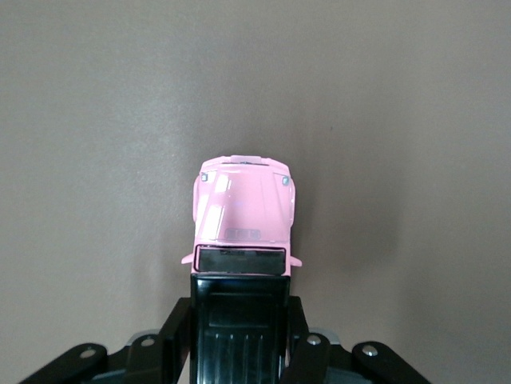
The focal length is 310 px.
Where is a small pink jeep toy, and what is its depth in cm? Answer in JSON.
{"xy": [243, 194], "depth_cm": 14.3}
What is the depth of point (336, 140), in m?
0.19
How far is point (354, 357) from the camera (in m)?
0.10
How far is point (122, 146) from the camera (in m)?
0.18
